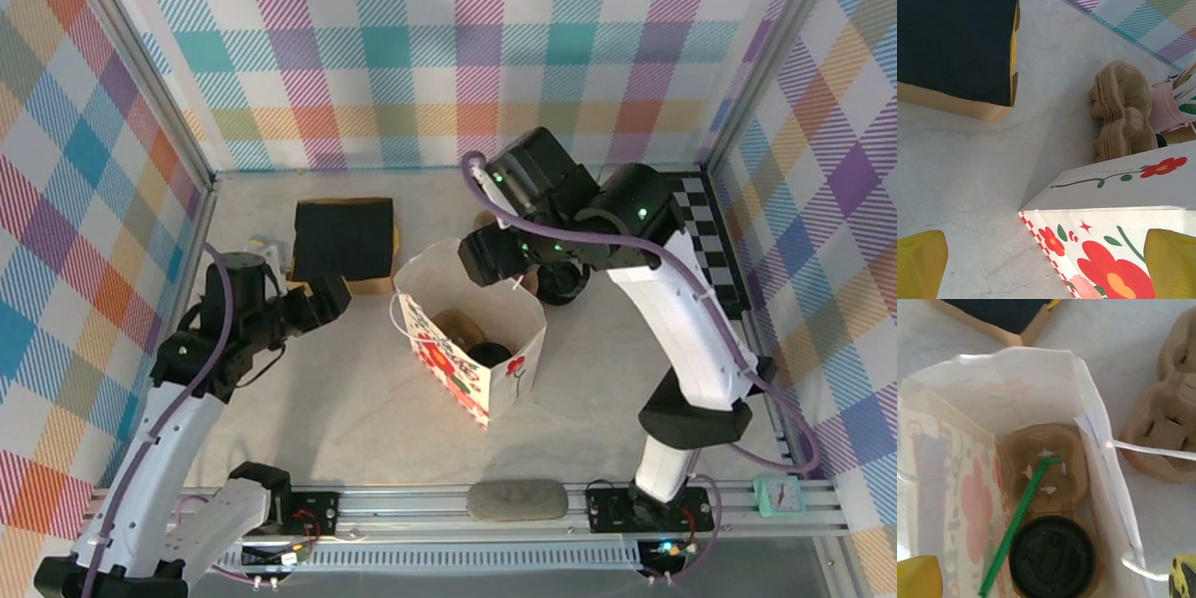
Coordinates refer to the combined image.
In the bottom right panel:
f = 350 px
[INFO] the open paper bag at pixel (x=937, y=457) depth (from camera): 25.7 cm
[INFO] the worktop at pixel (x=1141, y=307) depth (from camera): 51.1 cm
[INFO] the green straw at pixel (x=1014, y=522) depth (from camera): 38.3 cm
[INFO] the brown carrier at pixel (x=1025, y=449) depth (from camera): 46.0 cm
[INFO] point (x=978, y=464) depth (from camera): 35.8 cm
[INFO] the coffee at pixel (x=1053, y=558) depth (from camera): 35.0 cm
